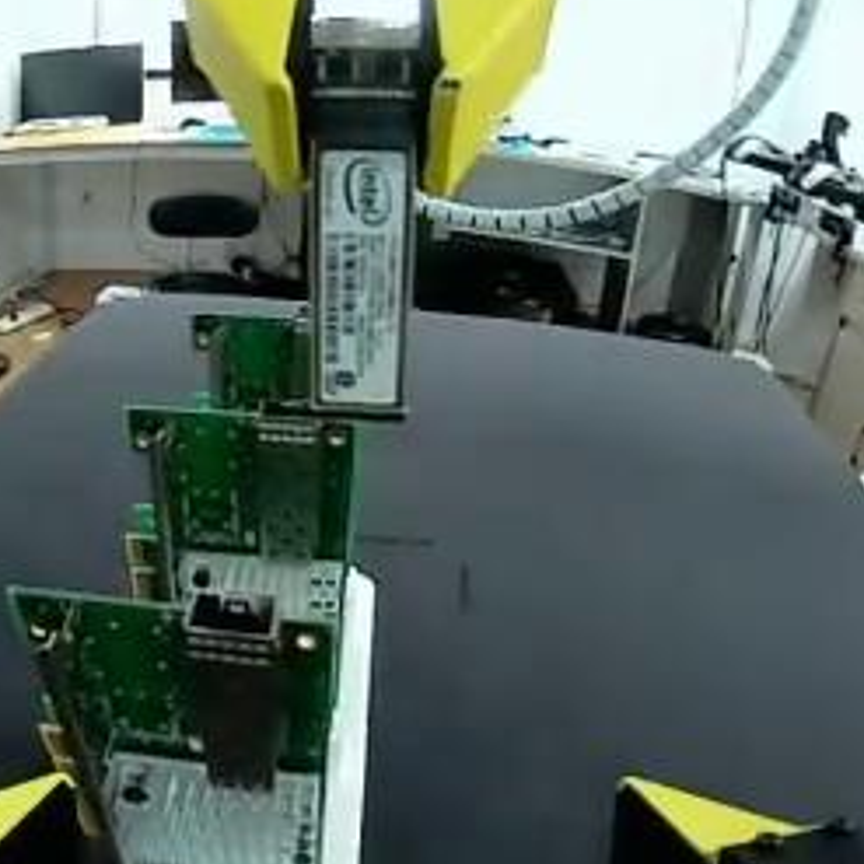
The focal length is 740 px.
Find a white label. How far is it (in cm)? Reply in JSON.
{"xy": [358, 187], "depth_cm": 10.9}
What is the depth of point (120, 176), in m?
2.940
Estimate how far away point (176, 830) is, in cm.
16.4
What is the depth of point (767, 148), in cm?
192.5
